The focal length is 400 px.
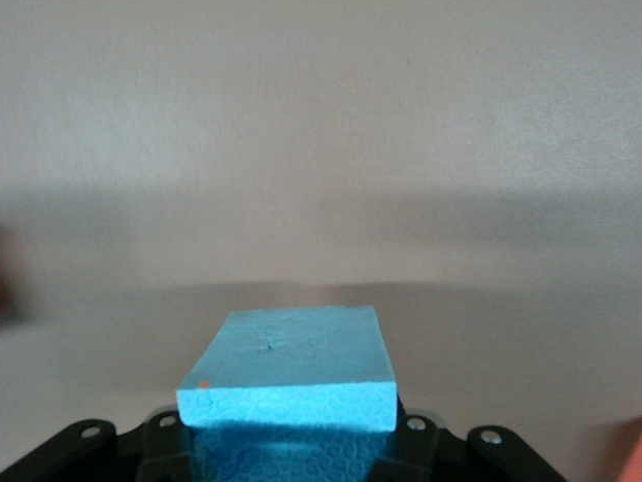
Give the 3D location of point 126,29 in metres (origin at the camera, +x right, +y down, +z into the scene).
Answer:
(-0.104, -0.113, 0.216)

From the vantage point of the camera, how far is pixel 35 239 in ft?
0.77

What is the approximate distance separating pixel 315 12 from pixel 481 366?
0.23 meters

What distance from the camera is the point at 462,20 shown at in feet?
0.70

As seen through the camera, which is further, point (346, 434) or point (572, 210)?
point (572, 210)

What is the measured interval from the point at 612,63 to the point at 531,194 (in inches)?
3.19

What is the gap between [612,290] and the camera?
0.775 feet

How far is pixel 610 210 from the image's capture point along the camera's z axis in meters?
0.23

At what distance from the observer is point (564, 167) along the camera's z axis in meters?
0.23

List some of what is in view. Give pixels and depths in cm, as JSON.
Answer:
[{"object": "light blue block", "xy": [289, 367], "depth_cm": 11.6}]

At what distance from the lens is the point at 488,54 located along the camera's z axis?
0.708ft

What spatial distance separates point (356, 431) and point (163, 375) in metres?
0.18

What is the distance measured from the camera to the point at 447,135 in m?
0.22

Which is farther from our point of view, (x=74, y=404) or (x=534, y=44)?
(x=74, y=404)

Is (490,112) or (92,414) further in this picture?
(92,414)

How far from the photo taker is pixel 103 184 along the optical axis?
0.750 ft

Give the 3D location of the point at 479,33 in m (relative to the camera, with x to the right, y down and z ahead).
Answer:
(0.086, -0.112, 0.214)

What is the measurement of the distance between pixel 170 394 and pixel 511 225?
23.2 centimetres
